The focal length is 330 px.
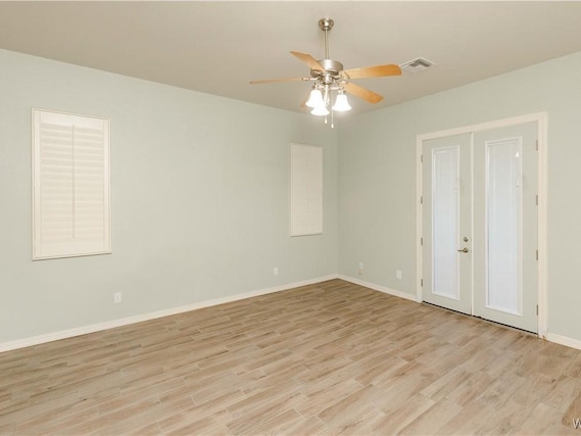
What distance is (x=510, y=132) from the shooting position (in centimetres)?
360

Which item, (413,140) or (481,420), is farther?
(413,140)

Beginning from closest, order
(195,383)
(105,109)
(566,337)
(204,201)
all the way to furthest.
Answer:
(195,383) < (566,337) < (105,109) < (204,201)

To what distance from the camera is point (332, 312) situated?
14.1 feet

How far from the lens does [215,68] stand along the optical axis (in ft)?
12.0

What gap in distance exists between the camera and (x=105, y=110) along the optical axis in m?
3.80

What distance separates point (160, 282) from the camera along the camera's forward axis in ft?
13.9

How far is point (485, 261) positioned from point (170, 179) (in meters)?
4.08

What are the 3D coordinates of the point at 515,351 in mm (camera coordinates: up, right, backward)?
(-1305, 2194, -3099)

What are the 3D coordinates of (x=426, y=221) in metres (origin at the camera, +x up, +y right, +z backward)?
(-0.04, 1.94, -4.58)

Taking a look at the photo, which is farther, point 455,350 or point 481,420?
point 455,350

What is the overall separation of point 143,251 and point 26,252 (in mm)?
1107

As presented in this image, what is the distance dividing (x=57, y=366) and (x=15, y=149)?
213 cm

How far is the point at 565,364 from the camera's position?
9.34 ft

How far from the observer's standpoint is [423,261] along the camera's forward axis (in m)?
4.64

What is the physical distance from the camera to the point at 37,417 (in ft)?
7.64

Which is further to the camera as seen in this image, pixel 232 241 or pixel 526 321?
pixel 232 241

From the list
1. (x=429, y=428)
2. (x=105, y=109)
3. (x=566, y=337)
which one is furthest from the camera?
(x=105, y=109)

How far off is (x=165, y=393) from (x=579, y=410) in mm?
3020

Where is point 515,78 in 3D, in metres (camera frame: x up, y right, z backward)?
(1.56, 2.50, -3.54)

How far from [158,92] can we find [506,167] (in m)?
4.27

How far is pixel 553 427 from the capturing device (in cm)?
207

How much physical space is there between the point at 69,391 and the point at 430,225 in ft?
14.3
